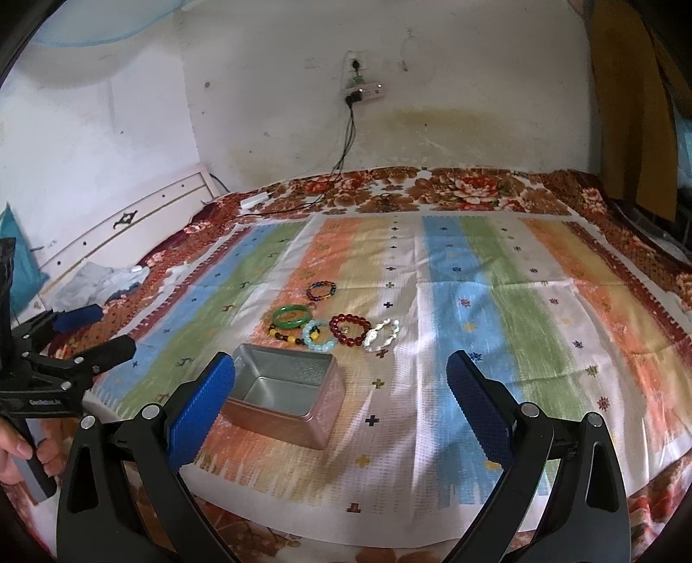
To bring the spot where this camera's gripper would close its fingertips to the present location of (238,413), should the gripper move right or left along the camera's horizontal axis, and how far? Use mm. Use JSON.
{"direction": "left", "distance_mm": 126}

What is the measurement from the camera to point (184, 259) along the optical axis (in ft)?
2.72

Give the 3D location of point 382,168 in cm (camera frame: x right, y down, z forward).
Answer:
(16.8, -51.7, 110.8)

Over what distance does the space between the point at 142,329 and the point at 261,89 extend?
1.18 metres

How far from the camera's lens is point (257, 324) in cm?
47.9

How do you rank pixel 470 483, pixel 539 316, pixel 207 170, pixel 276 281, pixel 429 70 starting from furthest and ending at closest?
pixel 207 170 → pixel 429 70 → pixel 276 281 → pixel 539 316 → pixel 470 483

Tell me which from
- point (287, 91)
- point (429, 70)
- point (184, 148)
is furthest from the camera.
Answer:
point (184, 148)

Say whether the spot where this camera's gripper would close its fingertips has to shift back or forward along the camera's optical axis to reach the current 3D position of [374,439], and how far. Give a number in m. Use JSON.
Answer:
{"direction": "forward", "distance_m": 0.128}

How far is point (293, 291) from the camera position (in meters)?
0.56

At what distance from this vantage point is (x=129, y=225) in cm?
86.6

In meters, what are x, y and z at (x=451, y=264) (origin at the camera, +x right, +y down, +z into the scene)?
(0.235, -0.043, 0.554)

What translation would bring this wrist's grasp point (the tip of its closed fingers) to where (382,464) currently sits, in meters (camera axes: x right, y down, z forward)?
(0.037, 0.149, 0.098)

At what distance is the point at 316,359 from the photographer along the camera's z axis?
0.31m

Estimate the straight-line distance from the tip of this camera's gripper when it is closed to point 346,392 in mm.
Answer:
226

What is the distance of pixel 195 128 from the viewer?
1.18 meters

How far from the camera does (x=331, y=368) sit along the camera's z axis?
0.28m

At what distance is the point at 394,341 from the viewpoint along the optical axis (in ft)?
1.30

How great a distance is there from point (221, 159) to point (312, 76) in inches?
27.14

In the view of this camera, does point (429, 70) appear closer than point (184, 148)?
Yes

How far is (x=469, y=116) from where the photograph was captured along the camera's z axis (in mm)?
881

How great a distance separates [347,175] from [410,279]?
813 mm

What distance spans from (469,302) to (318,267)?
1.159ft

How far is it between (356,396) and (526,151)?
4.004 feet

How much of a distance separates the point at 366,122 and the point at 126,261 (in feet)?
3.92

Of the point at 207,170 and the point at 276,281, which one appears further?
the point at 207,170

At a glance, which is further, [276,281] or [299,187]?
[299,187]

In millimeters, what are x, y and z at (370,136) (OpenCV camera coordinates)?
(114, -653, 1049)
